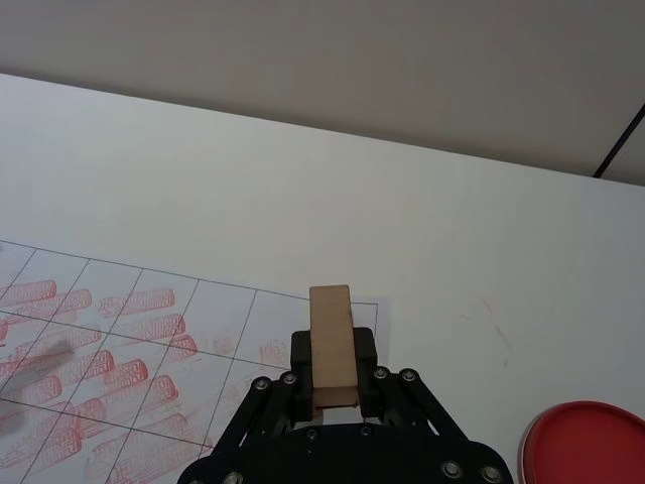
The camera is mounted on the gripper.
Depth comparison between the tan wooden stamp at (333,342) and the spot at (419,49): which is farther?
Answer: the spot at (419,49)
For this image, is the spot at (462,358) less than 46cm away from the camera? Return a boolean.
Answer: true
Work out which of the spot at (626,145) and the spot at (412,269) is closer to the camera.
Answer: the spot at (412,269)
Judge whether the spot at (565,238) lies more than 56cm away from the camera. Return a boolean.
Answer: false
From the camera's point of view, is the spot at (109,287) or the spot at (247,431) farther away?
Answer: the spot at (109,287)
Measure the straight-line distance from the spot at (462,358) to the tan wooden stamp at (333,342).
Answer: 7.1cm
